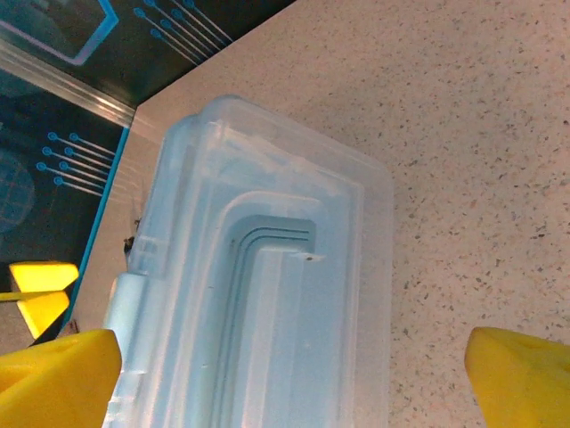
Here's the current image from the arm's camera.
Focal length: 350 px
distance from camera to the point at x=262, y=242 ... 18.5 cm.
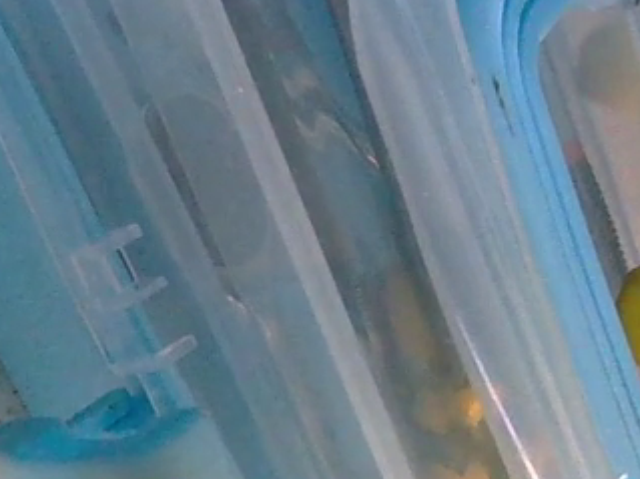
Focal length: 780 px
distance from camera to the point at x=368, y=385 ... 10.6 cm.
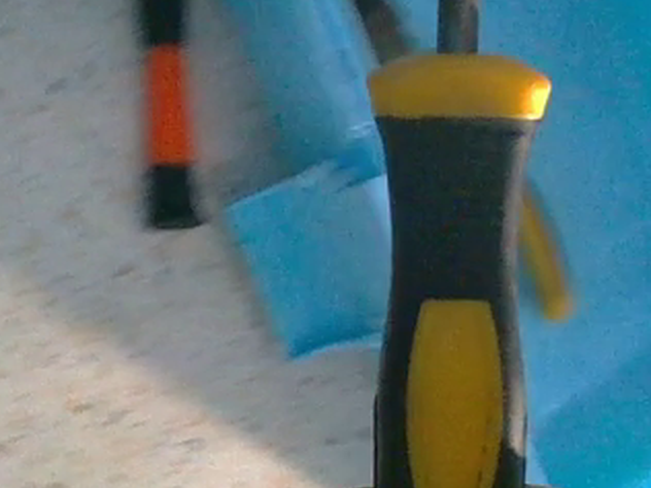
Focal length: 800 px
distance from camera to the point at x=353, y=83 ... 17.4 cm.
